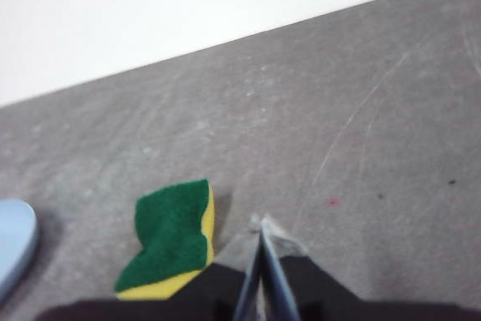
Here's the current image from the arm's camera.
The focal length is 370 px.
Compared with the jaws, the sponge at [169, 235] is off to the left.
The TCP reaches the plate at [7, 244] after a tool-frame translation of 10 inches left, 6 inches down and 8 inches forward.
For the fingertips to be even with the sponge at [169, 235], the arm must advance 5 inches.
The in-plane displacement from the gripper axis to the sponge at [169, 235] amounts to 3 inches left and 3 inches down.
